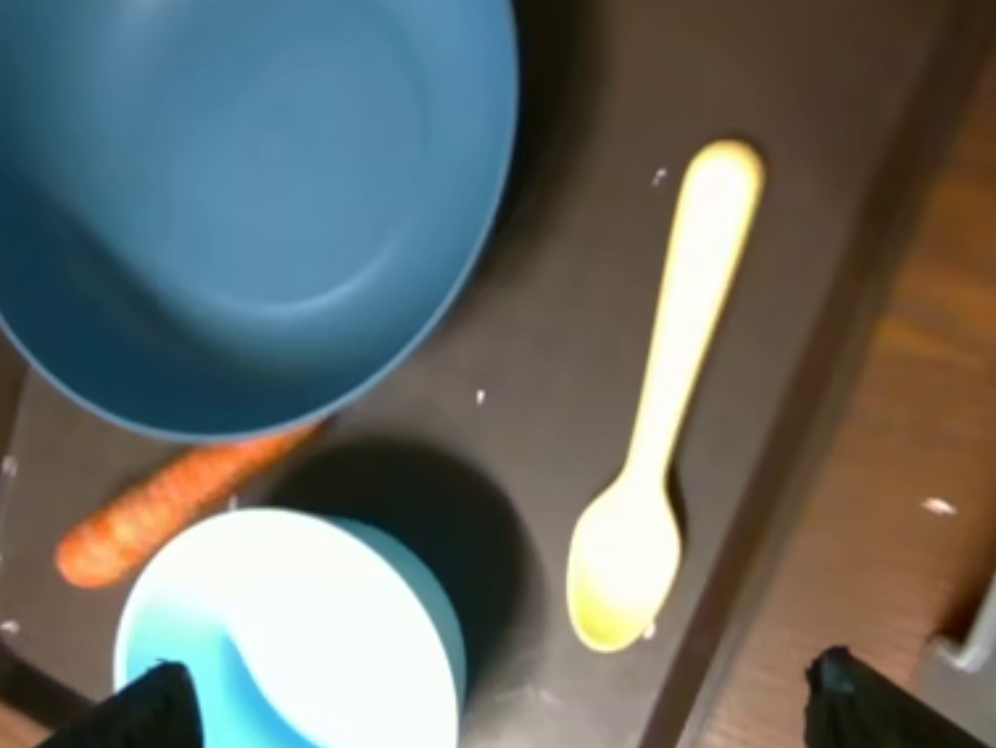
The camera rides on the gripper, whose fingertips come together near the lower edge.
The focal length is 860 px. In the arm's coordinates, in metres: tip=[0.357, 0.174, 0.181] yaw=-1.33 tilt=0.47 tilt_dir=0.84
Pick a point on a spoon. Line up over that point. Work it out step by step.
Spoon: pixel (628, 541)
Where the gripper would land: (650, 508)
Offset right in the image ≈ -0.007 m
Offset up in the image ≈ -0.011 m
Image right, in the arm's axes = (cos(yaw), sin(yaw)) = (cos(-1.33), sin(-1.33)) = (0.238, -0.971)
Image up, in the arm's axes = (-sin(yaw), cos(yaw)) = (0.971, 0.238)
Move = offset right * image right + offset up * image up = -0.007 * (0.238, -0.971) + (-0.011) * (0.971, 0.238) = (-0.012, 0.004) m
New position = tip + move = (0.357, 0.174) + (-0.012, 0.004) = (0.345, 0.178) m
Length of the move = sqrt((-0.012)^2 + 0.004^2) = 0.013 m
Already lined up (within 0.02 m)? 0.013 < 0.02, so yes
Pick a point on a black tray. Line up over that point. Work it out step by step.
Black tray: pixel (797, 51)
Where the gripper would land: (650, 508)
Offset right in the image ≈ 0.041 m
Offset up in the image ≈ 0.141 m
Image right, in the arm's axes = (cos(yaw), sin(yaw)) = (cos(-1.33), sin(-1.33)) = (0.238, -0.971)
Image up, in the arm's axes = (-sin(yaw), cos(yaw)) = (0.971, 0.238)
Move = offset right * image right + offset up * image up = 0.041 * (0.238, -0.971) + 0.141 * (0.971, 0.238) = (0.147, -0.006) m
New position = tip + move = (0.357, 0.174) + (0.147, -0.006) = (0.504, 0.168) m
Length of the move = sqrt(0.147^2 + (-0.006)^2) = 0.147 m
Already lined up (within 0.02 m)? 0.147 >= 0.02, so no
